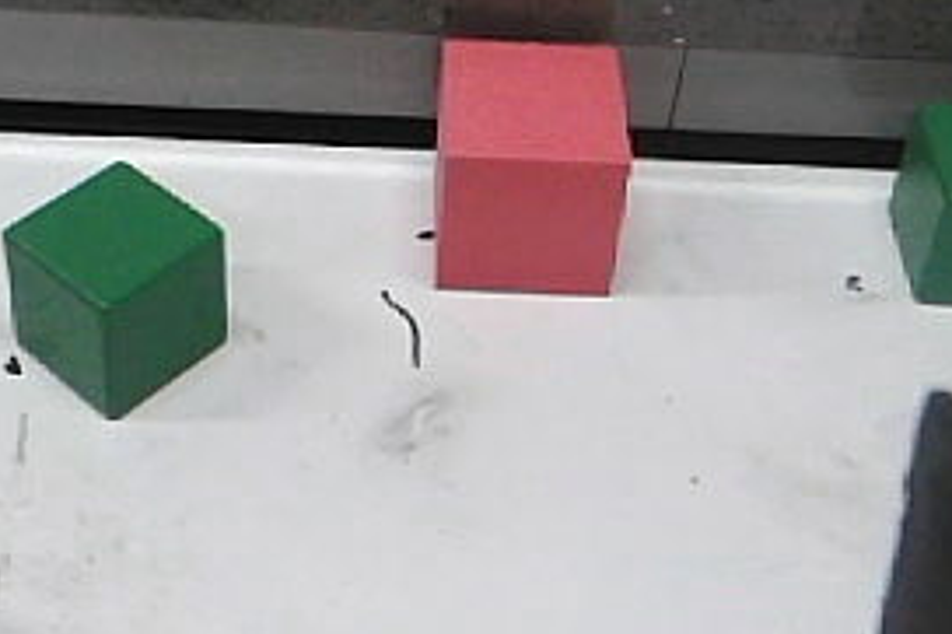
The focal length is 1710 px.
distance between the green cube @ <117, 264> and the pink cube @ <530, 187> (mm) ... 130
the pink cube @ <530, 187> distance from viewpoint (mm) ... 540
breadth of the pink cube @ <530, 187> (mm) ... 59
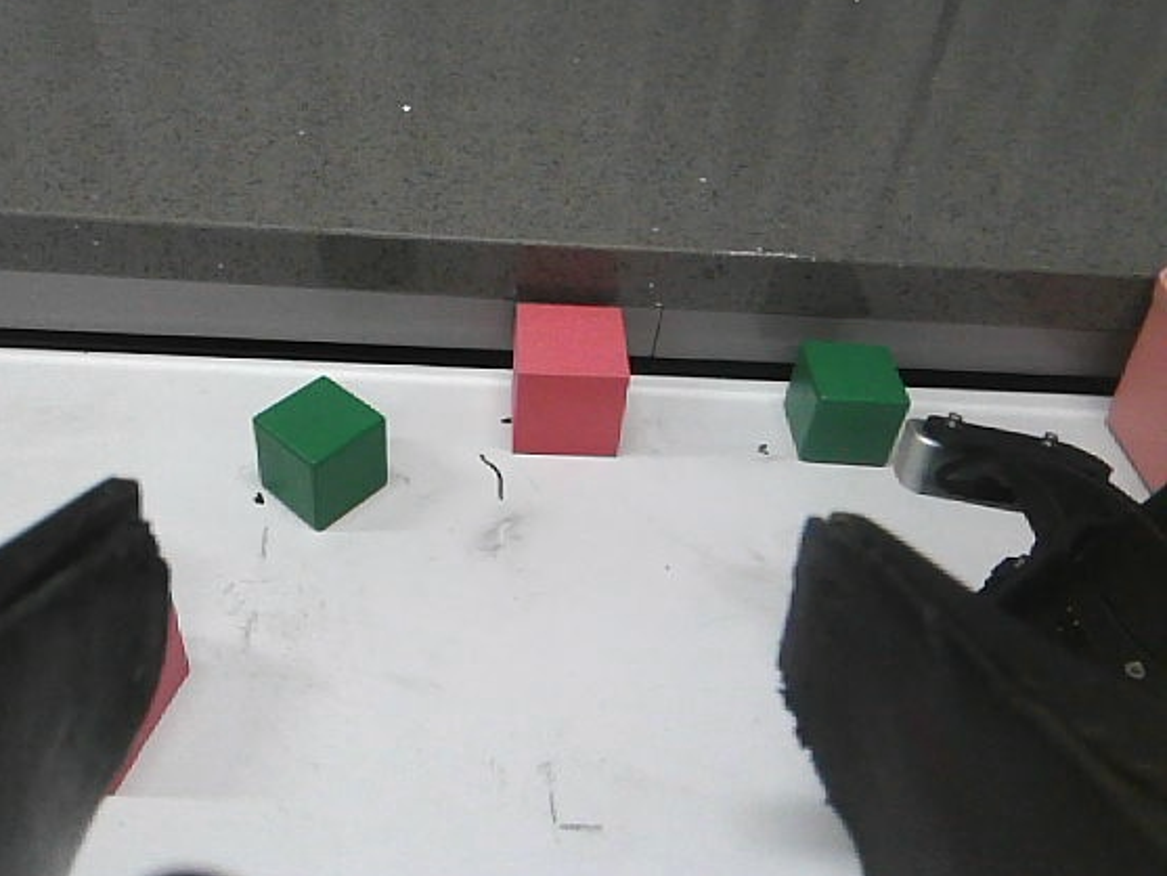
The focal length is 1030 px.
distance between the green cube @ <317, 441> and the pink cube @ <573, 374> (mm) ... 134
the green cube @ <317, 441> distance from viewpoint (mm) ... 503
